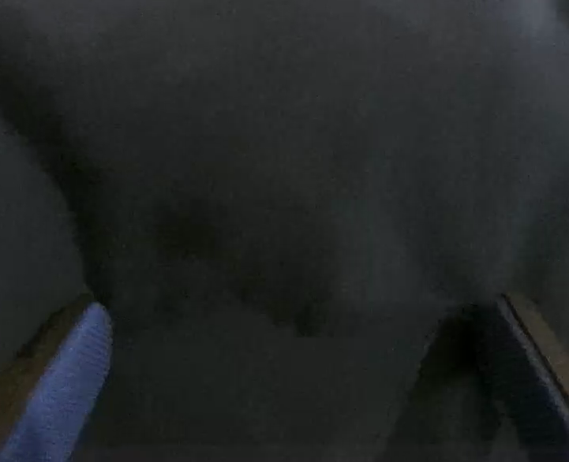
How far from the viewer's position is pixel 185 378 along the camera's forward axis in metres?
0.110

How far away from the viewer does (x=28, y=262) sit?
0.370 feet

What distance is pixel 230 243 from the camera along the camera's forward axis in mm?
115

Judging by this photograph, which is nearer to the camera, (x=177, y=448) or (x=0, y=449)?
(x=0, y=449)

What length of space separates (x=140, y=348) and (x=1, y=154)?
5.9 centimetres

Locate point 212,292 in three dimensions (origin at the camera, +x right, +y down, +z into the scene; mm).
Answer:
(-16, 14, 116)

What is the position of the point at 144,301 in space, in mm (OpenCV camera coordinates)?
(-33, 17, 116)

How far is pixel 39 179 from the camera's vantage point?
116 mm

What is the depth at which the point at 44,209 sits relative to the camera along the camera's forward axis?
0.116 m

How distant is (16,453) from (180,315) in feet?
0.168

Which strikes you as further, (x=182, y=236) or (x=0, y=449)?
(x=182, y=236)

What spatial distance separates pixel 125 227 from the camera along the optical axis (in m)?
0.116

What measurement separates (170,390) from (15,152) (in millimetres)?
69

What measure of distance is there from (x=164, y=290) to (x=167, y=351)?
1.4cm

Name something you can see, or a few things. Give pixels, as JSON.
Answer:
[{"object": "navy garment", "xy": [265, 78]}]

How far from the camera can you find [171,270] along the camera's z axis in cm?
11.6

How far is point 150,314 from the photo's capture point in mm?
115
